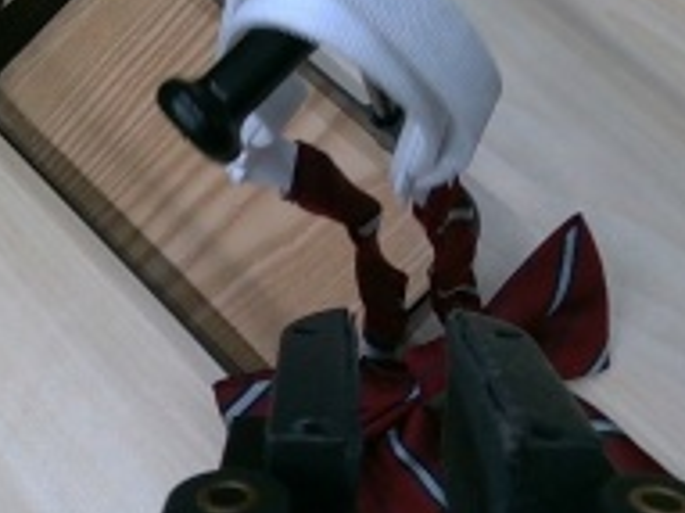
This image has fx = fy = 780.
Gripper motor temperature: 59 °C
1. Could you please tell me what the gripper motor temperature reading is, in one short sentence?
The gripper motor temperature reading is 59 °C.
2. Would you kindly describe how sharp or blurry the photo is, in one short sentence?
The photo is somewhat blurry, with soft edges and little fine detail.
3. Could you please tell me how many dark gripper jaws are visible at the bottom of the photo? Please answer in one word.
Two
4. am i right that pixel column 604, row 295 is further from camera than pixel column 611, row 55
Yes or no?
no
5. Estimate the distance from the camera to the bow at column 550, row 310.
249 millimeters
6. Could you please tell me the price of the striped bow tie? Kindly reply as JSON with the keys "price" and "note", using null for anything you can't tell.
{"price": null, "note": "The price can't be told from the photo."}
